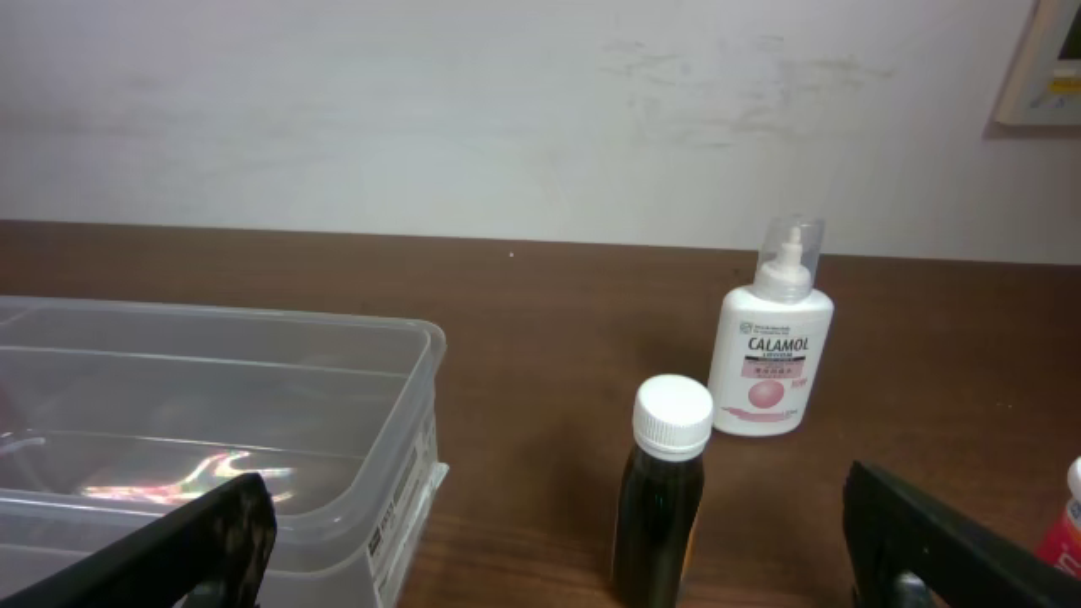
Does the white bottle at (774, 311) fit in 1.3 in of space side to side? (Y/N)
N
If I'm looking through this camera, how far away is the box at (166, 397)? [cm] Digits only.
33.6
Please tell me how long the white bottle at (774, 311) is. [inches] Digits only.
5.3
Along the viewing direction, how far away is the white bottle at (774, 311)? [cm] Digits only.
30.2
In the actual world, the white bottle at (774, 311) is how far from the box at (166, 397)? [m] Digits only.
0.365
